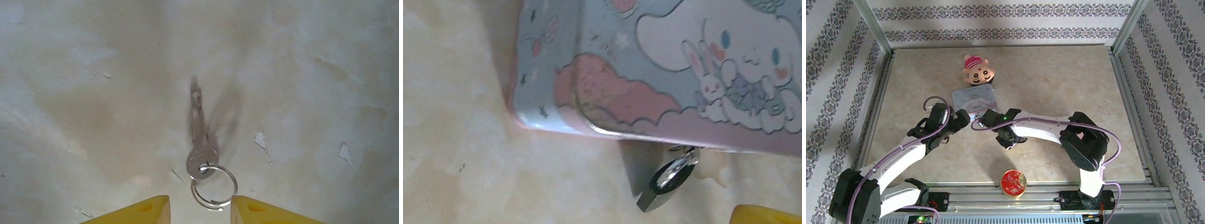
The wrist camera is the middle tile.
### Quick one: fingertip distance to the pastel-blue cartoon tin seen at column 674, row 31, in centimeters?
8.2 centimeters, roughly.

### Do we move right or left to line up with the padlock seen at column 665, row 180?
From what I can see, right.

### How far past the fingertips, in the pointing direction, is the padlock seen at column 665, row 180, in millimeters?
About 69 millimeters, forward only.

